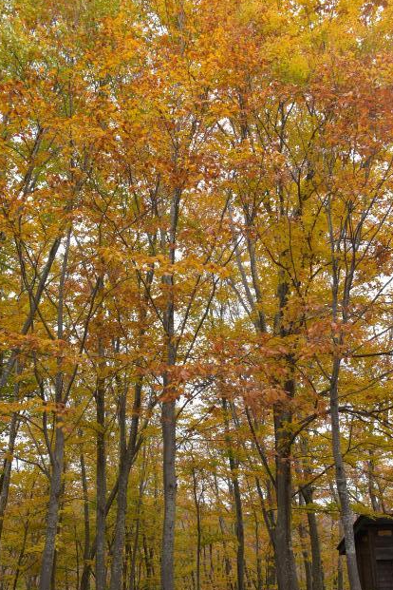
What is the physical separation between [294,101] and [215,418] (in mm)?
7054

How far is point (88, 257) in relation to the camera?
32.3 feet

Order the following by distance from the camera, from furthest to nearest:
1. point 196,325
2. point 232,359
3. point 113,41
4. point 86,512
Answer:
point 86,512, point 196,325, point 113,41, point 232,359

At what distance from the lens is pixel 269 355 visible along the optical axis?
7725 millimetres

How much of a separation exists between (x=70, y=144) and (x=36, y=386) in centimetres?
505

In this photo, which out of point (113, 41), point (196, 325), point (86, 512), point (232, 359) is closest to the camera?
point (232, 359)

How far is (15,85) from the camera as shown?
8087 millimetres

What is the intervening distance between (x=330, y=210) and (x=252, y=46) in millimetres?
2764

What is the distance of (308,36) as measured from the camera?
9.19 metres

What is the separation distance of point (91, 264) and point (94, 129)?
291cm

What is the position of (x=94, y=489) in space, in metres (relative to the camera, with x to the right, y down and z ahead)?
(-3.85, 7.34, 22.86)

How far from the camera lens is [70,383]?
8.70 metres

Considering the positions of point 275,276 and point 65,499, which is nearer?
point 275,276

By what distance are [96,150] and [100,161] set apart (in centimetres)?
17

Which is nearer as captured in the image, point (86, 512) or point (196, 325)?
point (196, 325)

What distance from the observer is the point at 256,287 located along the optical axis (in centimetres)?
1077

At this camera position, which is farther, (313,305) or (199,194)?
(199,194)

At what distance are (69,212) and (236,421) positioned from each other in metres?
6.65

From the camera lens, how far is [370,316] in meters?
8.79

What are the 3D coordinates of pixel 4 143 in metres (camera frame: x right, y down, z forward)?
(-2.71, -2.13, 8.55)

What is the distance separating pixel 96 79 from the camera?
980 cm

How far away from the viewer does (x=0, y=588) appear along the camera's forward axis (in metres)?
26.7

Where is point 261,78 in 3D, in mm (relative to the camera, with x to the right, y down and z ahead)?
(1041, -3464, 9590)
